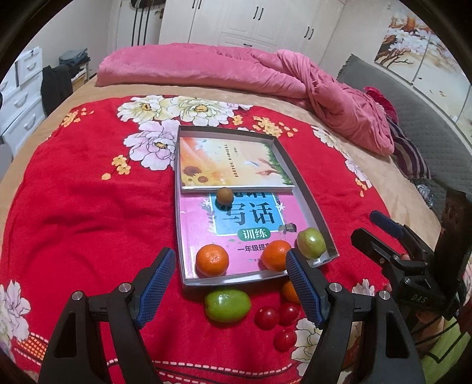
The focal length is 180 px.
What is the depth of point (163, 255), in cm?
10.2
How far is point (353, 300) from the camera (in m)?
0.06
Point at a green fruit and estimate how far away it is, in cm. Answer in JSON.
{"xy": [311, 242], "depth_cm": 23.3}
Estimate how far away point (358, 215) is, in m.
0.35
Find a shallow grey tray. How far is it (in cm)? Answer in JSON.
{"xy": [306, 189], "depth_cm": 31.3}
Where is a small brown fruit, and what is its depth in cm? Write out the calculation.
Position in the image: (224, 195)
Edge pixels: (224, 187), (224, 206)
Size in pixels = 206 − 187 = 19 px
Physical size ≈ 2.7 cm
Depth = focal length × physical size ÷ size in pixels = 180 × 2.7 ÷ 19 = 25.6 cm
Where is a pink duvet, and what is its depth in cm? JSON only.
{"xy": [236, 68], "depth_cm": 59.4}
